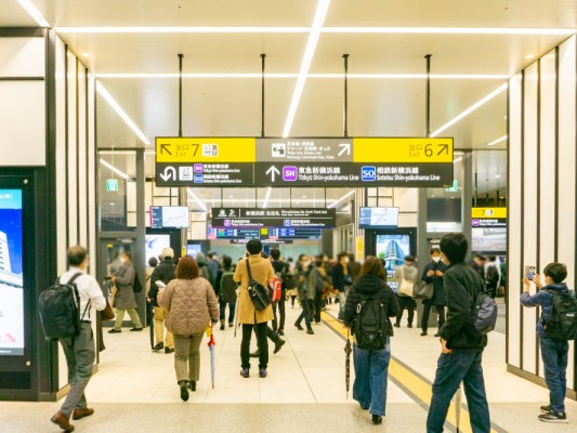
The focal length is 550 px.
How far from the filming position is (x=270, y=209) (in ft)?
46.2

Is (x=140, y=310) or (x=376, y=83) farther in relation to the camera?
(x=140, y=310)

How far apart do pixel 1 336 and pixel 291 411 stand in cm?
293

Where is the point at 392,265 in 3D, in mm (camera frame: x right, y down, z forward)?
(2456, 1163, 12992)

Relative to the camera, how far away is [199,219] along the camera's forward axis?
84.0 feet

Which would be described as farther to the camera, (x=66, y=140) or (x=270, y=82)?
(x=270, y=82)

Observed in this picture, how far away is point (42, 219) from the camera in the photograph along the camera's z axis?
5.44 m

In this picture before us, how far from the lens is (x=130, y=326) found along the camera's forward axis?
11.2m

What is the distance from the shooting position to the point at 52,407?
17.1 ft

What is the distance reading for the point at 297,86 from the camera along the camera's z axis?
7370mm

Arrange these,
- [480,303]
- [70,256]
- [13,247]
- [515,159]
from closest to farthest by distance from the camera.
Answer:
[480,303], [70,256], [13,247], [515,159]

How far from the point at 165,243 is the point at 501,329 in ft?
24.4

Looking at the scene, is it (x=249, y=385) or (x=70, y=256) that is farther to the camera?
(x=249, y=385)

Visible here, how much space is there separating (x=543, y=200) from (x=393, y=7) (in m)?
2.78

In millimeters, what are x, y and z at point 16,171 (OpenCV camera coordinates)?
(-2679, -443, 5487)

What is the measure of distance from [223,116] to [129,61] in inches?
109

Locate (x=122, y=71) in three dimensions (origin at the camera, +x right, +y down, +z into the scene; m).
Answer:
(-2.04, -1.78, 6.82)

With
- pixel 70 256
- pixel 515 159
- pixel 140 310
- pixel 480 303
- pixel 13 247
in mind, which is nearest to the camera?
pixel 480 303

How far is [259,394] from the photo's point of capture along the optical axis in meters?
5.73

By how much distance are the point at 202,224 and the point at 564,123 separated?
20523 mm

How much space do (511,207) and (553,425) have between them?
2925 mm

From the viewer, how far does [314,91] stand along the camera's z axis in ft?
25.0

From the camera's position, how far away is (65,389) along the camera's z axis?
18.5ft
